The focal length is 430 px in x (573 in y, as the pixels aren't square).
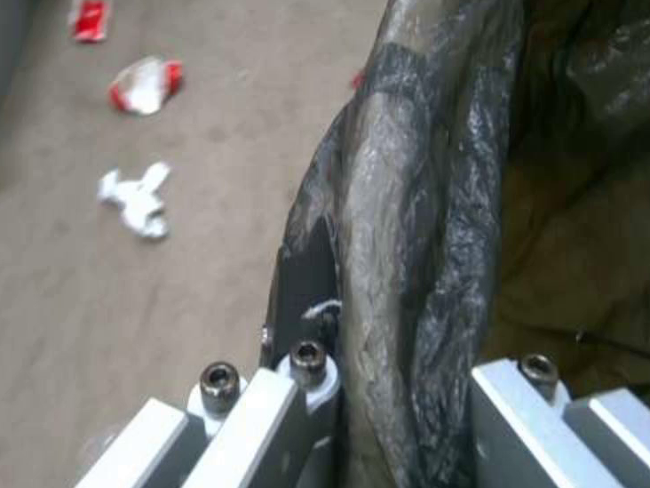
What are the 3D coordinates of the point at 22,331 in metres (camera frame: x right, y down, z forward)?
(-0.453, 0.098, 0.611)

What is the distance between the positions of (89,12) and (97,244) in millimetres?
647

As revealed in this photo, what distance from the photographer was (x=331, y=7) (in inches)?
42.98

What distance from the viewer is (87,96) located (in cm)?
93.4

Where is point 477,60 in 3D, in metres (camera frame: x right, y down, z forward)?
(0.049, -0.044, 0.146)

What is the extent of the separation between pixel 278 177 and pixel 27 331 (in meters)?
0.437

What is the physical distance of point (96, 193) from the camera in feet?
2.519

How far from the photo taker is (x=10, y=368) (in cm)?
57.7

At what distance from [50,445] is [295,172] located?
0.486 m

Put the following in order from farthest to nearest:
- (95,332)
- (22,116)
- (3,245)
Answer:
(22,116)
(3,245)
(95,332)

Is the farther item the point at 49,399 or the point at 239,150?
the point at 239,150

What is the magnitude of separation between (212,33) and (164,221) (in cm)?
48.7

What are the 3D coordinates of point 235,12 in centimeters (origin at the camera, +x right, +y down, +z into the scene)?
(-23.1, -44.3, 110.1)

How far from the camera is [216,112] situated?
0.886 meters

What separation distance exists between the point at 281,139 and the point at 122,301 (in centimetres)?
36.5

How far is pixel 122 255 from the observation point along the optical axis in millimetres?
687

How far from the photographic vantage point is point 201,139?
84.1 centimetres

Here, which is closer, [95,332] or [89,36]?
[95,332]

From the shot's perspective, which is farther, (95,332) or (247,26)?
(247,26)

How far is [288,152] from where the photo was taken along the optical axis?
810 millimetres

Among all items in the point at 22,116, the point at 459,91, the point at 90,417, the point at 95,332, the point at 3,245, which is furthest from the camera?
the point at 22,116

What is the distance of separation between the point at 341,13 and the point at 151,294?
711 millimetres

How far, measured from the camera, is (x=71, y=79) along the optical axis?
972 millimetres
